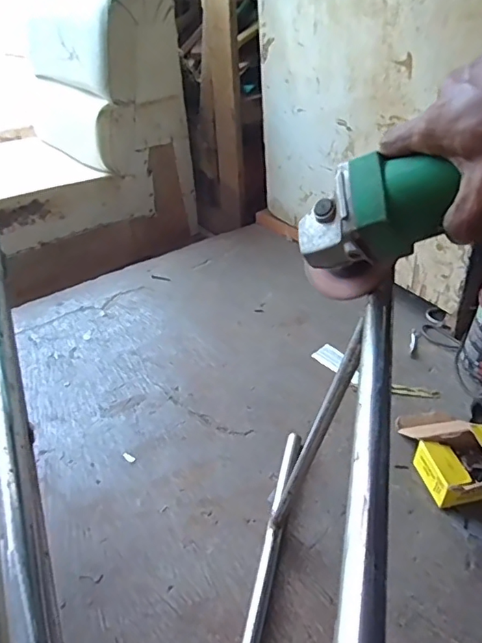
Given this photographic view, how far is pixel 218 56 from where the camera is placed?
4.110ft

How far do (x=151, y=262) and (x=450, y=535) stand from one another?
873 millimetres

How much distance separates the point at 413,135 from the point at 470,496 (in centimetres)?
55.7

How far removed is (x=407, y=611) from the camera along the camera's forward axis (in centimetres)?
60.6

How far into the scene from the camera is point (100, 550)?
68.3 cm

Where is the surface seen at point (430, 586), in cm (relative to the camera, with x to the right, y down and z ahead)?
(23.5, 32.8, 62.5)

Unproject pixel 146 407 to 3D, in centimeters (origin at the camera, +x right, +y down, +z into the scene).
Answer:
(-16.7, 15.0, 88.3)

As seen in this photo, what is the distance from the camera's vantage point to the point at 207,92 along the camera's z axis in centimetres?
135.2

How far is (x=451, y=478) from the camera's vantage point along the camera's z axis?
0.69m

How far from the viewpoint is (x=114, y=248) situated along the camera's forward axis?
142.8 cm

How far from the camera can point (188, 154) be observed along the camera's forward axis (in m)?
1.47

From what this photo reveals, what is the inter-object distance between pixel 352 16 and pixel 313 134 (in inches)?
9.71

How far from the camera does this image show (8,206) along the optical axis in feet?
3.97

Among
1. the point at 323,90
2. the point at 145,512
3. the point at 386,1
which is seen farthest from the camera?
the point at 323,90

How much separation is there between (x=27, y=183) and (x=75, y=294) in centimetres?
47.2

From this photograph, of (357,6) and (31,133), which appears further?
(31,133)

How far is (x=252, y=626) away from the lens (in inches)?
22.84

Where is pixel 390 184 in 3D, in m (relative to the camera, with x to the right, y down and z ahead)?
(0.101, -0.093, 0.338)

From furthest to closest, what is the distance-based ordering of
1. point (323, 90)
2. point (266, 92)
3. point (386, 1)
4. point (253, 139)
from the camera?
point (253, 139) → point (266, 92) → point (323, 90) → point (386, 1)

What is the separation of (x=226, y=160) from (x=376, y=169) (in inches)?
44.18

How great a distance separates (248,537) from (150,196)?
1.03 meters

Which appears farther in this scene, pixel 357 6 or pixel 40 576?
pixel 357 6

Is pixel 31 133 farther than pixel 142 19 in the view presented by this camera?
Yes
